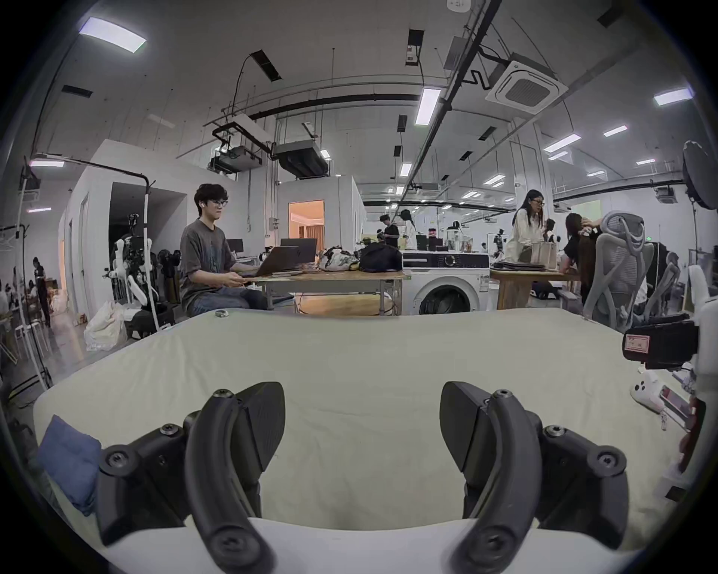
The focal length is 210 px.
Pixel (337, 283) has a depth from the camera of 1.13 metres.
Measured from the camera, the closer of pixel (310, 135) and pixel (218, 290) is pixel (218, 290).
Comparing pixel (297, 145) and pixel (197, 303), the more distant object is pixel (297, 145).
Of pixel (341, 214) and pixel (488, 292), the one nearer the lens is pixel (488, 292).
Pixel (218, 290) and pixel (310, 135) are 6.33 metres apart.
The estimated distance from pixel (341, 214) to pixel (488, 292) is 5.29 metres.
